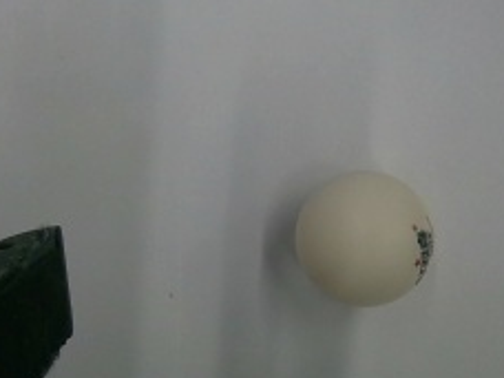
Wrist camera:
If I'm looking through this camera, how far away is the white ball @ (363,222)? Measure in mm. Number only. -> 128
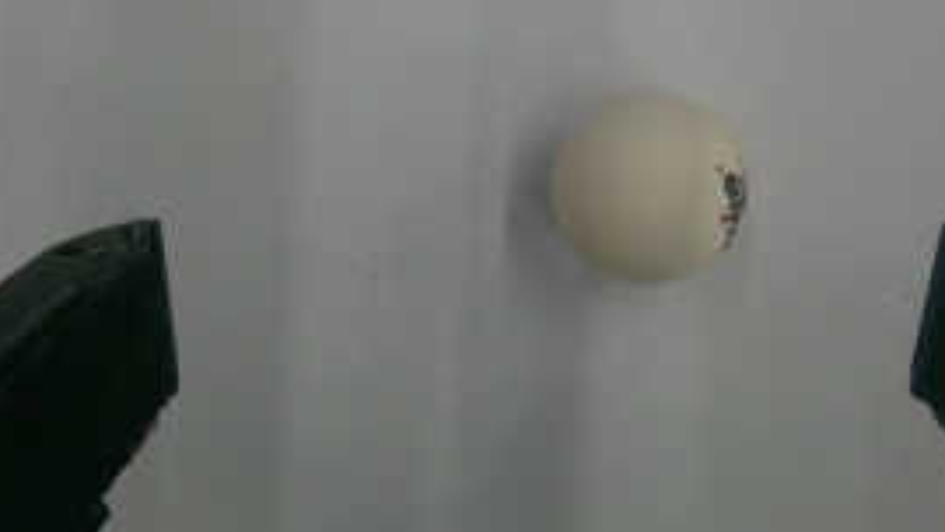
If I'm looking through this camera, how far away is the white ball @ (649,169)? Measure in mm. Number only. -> 145
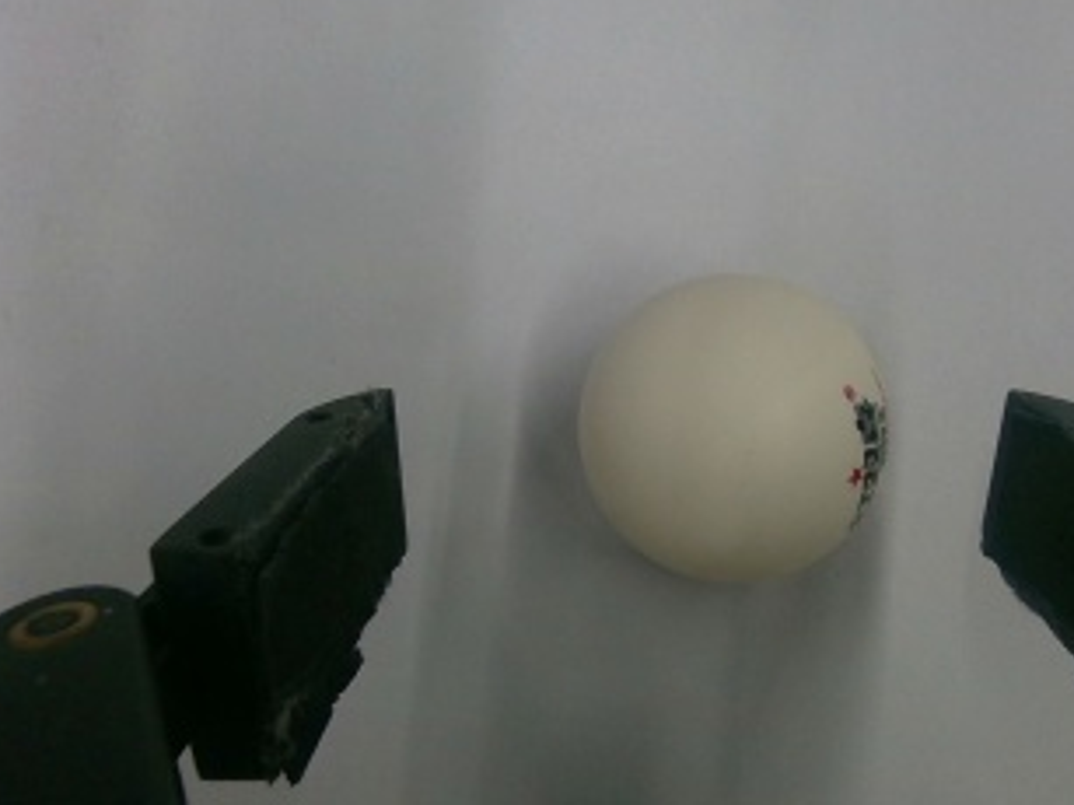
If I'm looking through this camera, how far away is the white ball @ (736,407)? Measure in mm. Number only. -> 85
